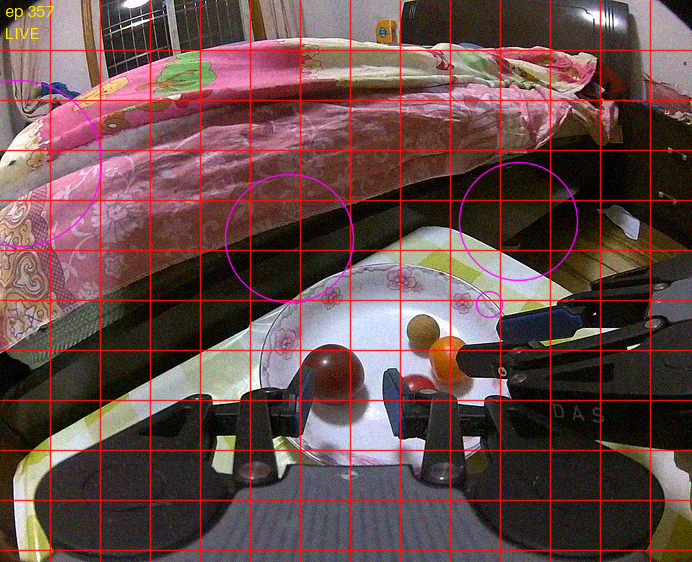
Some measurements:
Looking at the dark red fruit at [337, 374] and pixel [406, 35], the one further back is pixel [406, 35].
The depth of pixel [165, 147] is twenty-one centimetres.
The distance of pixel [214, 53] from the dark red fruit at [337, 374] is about thirty-seven centimetres.
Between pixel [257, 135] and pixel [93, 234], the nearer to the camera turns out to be pixel [93, 234].
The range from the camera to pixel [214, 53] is twenty-seven centimetres.
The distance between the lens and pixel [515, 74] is fifty-eight centimetres.
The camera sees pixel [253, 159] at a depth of twenty-four centimetres.
